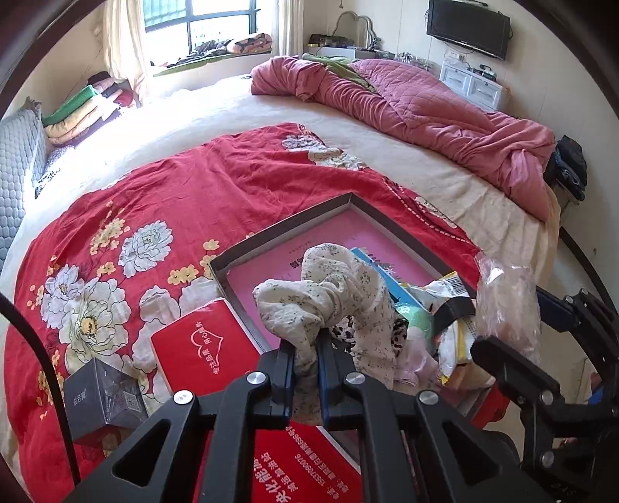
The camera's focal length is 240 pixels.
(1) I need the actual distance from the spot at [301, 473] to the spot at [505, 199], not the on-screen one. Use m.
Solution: Roughly 0.666m.
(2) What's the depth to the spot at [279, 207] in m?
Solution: Roughly 0.345m.
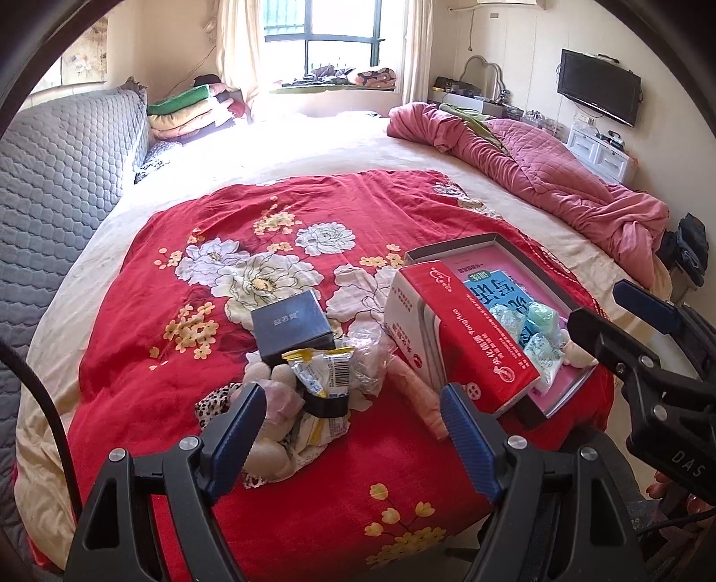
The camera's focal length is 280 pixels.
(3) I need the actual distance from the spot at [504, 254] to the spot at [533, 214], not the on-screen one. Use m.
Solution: Roughly 0.327m.
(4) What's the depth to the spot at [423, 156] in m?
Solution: Roughly 0.886m.
